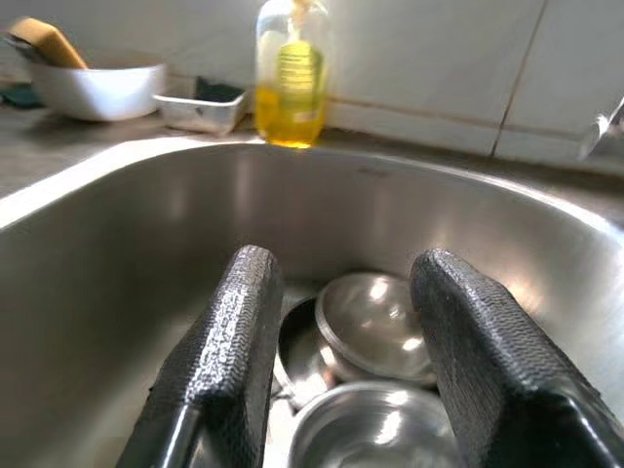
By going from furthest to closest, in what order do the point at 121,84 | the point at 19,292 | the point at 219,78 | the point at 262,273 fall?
1. the point at 219,78
2. the point at 121,84
3. the point at 19,292
4. the point at 262,273

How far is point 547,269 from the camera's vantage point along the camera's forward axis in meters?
0.35

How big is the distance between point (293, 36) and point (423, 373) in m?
0.33

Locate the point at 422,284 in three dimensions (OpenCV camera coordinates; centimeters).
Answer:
(2.7, 1.3, 9.7)

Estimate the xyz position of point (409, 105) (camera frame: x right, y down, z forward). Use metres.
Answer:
(0.105, -0.135, 0.428)

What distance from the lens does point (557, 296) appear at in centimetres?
34.5

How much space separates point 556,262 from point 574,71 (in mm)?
186

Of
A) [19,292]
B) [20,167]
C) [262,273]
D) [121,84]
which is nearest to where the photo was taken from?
[262,273]

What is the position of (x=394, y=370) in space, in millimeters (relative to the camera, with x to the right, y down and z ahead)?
(74, 126, 357)

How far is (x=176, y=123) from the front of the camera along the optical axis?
0.41 metres

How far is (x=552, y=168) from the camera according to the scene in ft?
1.37

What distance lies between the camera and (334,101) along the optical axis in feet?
1.46

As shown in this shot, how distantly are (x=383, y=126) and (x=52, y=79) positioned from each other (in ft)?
1.10

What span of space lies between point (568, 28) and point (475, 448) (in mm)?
424

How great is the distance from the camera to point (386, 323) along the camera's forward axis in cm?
41.4

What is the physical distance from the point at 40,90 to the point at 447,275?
45.9 centimetres

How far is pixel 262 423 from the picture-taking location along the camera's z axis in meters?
0.07

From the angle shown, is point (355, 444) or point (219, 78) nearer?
point (355, 444)

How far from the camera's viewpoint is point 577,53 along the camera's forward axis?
0.37 meters

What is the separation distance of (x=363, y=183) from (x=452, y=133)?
116mm

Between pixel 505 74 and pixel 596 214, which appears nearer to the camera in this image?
pixel 596 214

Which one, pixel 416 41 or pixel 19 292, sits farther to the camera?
pixel 416 41

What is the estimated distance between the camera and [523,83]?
0.39 m
